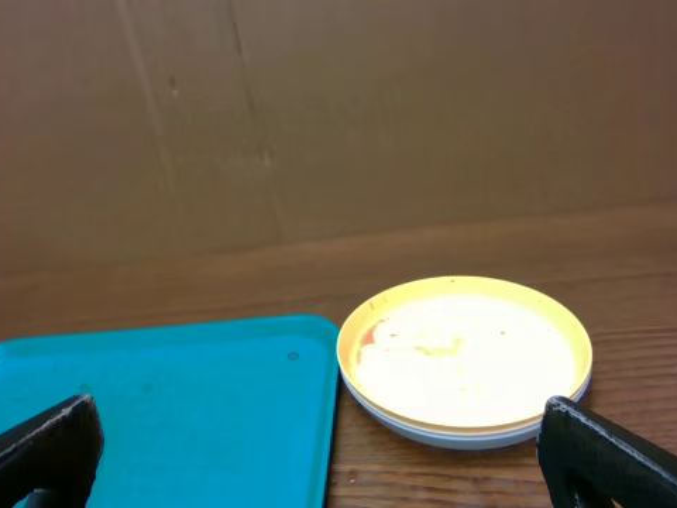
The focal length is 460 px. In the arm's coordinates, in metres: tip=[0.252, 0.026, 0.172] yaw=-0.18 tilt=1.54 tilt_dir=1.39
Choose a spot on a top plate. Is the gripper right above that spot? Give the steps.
Top plate: pixel (466, 352)
Spot straight below the gripper: below the image
Gap right in the image: about 0.088 m
Gap up in the image: about 0.222 m
Image right, in the arm's axes = (cos(yaw), sin(yaw)) = (cos(-0.18), sin(-0.18)) = (0.984, -0.179)
Image up, in the arm's axes = (-sin(yaw), cos(yaw)) = (0.179, 0.984)
Move = gap right * image right + gap up * image up = 0.088 * (0.984, -0.179) + 0.222 * (0.179, 0.984) = (0.126, 0.203) m
Target = tip + move = (0.252, 0.026) + (0.126, 0.203) = (0.378, 0.229) m
Length of the move = sqrt(0.126^2 + 0.203^2) = 0.239 m
Lined up (within 0.02 m)? 0.239 >= 0.02, so no
